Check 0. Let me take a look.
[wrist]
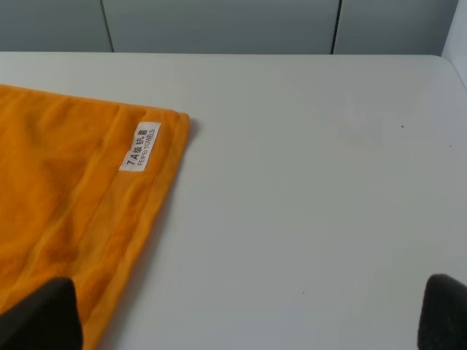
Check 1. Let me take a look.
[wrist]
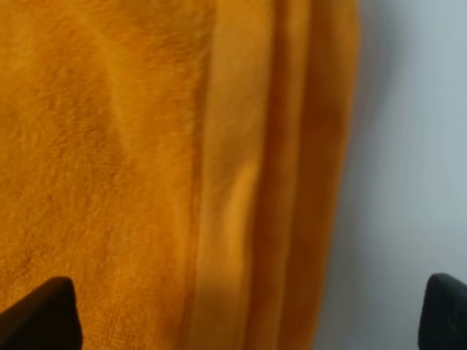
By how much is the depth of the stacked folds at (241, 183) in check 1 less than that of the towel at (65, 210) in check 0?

31.4 cm

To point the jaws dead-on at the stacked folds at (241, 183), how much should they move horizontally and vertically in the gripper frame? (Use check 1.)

0.0 cm left, 2.3 cm up

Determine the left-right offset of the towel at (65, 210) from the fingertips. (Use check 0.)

16.0 cm left

